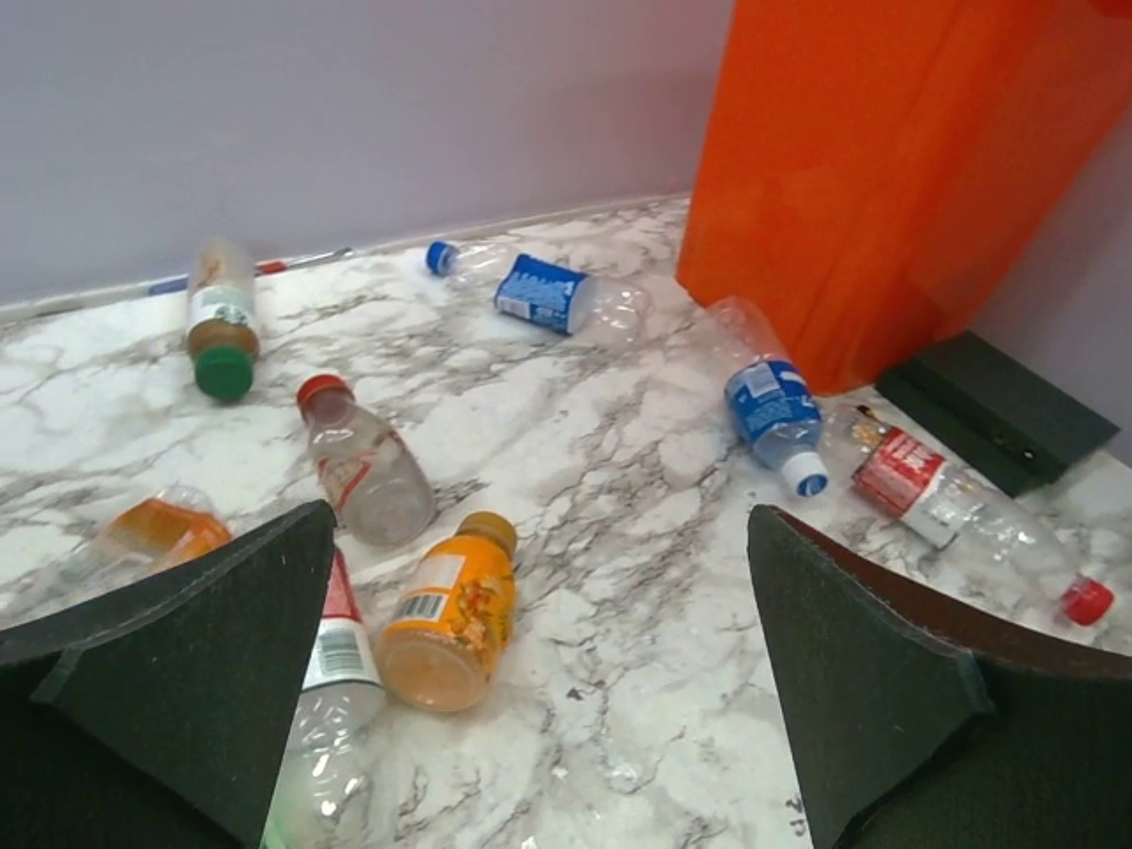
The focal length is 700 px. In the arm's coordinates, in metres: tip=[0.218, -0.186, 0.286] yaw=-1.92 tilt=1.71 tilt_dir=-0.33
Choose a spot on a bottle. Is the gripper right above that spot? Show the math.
Bottle: at (375, 485)
Going straight down, the gripper lands: below the picture
Error right in the picture ≈ -0.084 m
Error up in the picture ≈ 0.195 m
Picture right, in the arm's axes = (cos(yaw), sin(yaw)) = (cos(-1.92), sin(-1.92)) = (-0.342, -0.940)
Picture up, in the arm's axes = (-sin(yaw), cos(yaw)) = (0.940, -0.342)
Move = error right × picture right + error up × picture up = -0.084 × (-0.342, -0.940) + 0.195 × (0.940, -0.342) = (0.212, 0.012) m
Goal = tip + move = (0.218, -0.186) + (0.212, 0.012) = (0.430, -0.174) m
Length of the move = √(0.212² + 0.012²) = 0.212 m
Lined up (within 0.02 m)? 0.212 ≥ 0.02, so no
